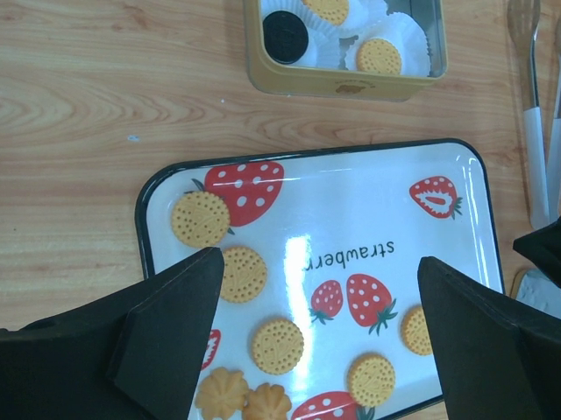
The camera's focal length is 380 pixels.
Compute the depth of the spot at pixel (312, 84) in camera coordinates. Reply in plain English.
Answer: It's roughly 33.8 cm from the lens.
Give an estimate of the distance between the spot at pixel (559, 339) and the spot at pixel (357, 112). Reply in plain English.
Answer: 34.4 cm
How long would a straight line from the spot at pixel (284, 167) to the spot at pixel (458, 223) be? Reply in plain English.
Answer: Best guess: 20.3 cm.
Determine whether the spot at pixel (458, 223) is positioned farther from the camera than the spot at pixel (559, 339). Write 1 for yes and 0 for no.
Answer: 1
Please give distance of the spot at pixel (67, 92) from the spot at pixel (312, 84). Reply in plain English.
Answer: It's about 20.0 cm.
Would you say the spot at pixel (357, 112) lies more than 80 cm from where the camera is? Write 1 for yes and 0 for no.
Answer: 0
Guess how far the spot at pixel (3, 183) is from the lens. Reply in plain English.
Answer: Roughly 30.6 cm.
